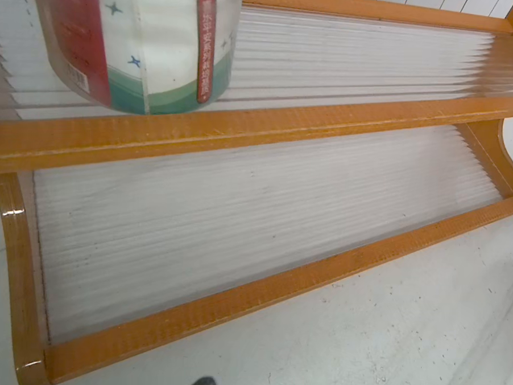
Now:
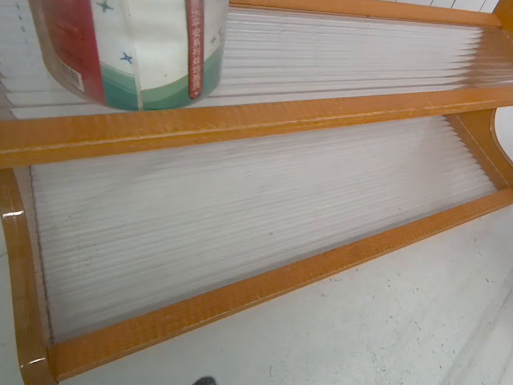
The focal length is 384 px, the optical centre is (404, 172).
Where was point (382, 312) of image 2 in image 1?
[383, 320]
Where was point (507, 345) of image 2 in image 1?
[508, 358]
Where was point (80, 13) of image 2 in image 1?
[88, 14]
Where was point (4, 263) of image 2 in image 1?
[2, 260]
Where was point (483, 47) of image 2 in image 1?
[494, 54]
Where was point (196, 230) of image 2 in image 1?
[198, 230]
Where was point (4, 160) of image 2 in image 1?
[5, 164]
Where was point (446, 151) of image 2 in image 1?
[452, 156]
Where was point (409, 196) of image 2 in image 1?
[414, 201]
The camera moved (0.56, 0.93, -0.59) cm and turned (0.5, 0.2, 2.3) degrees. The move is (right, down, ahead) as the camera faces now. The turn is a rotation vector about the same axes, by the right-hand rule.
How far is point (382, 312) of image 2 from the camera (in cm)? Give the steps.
Same point in image 1: (383, 320)
Lens distortion: small, but non-square pixels can throw off triangulation
Depth: about 35.1 cm
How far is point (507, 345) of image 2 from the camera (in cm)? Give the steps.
Same point in image 1: (508, 358)
Lens distortion: small, but non-square pixels can throw off triangulation
Depth: about 38.9 cm
